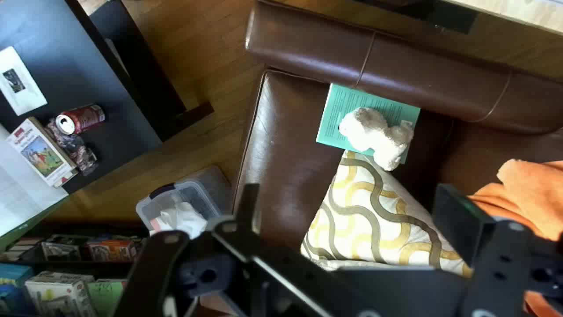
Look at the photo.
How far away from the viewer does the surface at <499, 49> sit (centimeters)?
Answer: Approximately 108.6 centimeters.
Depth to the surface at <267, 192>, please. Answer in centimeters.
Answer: About 97.7 centimeters.
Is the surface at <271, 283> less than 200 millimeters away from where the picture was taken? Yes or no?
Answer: Yes
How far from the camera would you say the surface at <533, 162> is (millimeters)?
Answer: Estimated at 648 millimeters.
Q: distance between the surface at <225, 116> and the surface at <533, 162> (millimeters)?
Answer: Straight line: 1043 millimeters.
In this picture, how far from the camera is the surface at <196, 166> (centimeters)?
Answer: I'd estimate 146.2 centimeters.
